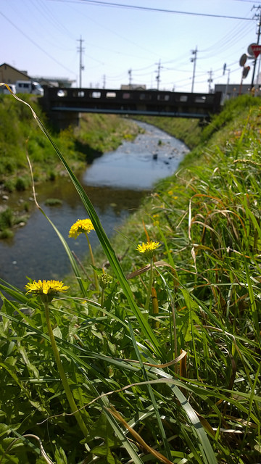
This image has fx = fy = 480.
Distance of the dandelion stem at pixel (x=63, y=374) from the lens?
43.5 cm
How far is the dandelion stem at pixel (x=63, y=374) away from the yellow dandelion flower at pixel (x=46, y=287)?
8.2 cm
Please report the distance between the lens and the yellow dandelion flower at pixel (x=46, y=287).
42.5 cm
